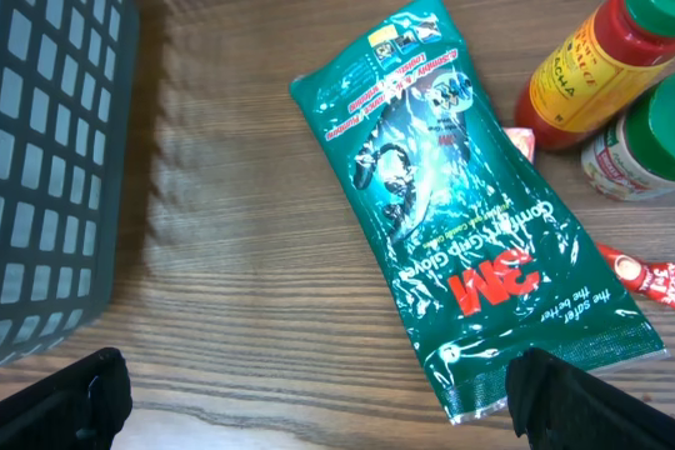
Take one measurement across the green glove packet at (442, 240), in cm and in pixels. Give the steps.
Physical size ≈ 12.8 cm
Endpoints: (385, 278), (542, 176)
Size in the image = √((542 − 385)² + (278 − 176)²) = 187 px
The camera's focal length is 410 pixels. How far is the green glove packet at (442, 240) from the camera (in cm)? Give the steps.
Distance = focal length × physical size / size in the image = 410 × 12.8 / 187 = 28.1 cm
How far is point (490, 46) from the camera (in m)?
0.343
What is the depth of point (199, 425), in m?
0.328
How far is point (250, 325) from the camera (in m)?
0.334
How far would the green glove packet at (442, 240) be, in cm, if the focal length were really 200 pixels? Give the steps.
Distance = focal length × physical size / size in the image = 200 × 12.8 / 187 = 13.7 cm
